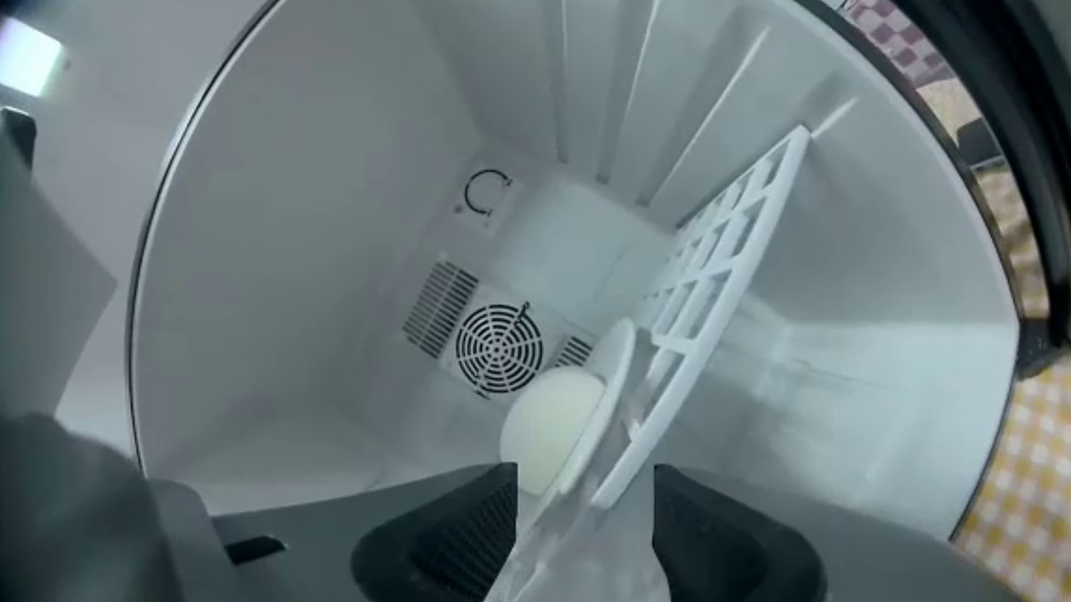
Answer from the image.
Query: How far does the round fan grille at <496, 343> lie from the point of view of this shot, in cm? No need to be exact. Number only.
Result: 25
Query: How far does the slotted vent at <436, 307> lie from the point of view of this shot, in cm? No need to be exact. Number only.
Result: 25
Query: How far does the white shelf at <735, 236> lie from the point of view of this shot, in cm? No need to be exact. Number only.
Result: 11
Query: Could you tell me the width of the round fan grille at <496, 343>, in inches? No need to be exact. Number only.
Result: 3
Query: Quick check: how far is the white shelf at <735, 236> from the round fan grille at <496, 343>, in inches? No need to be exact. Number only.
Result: 8
